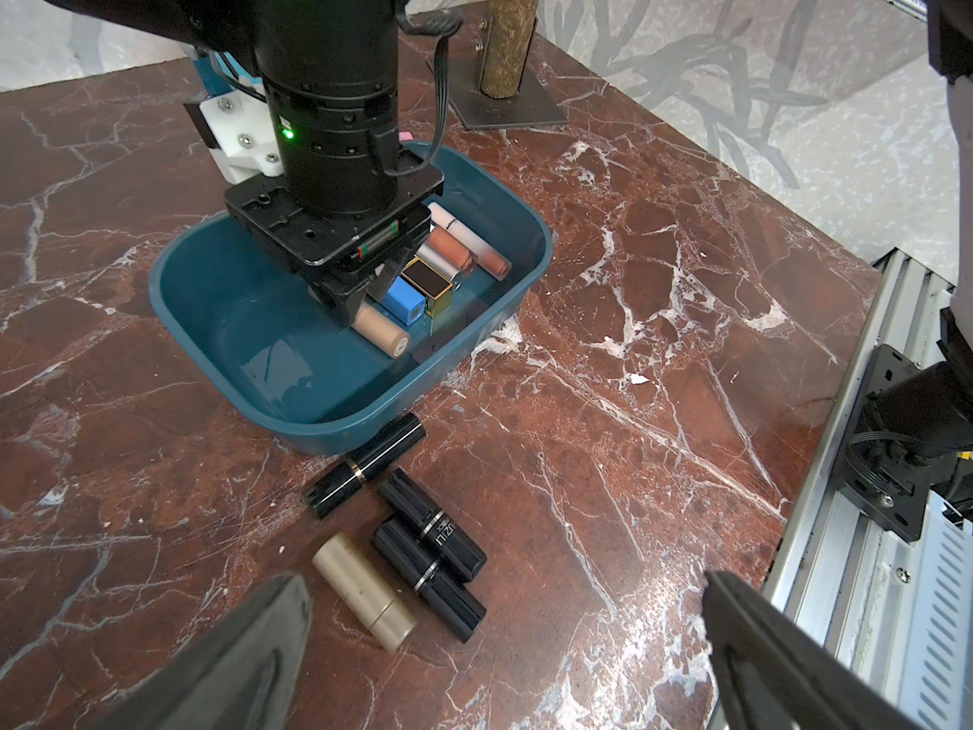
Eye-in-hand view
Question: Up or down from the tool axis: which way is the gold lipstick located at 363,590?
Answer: Down.

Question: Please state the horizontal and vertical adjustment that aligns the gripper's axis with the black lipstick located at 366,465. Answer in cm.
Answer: 8.4 cm to the left / 8.0 cm down.

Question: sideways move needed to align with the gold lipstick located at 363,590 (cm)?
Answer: 7.4 cm to the left.

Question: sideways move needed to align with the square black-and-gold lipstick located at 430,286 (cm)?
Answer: 5.6 cm to the left.

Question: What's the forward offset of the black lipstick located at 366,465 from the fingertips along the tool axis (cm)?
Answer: 13.7 cm.

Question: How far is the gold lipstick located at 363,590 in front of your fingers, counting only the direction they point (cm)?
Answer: 8.2 cm.

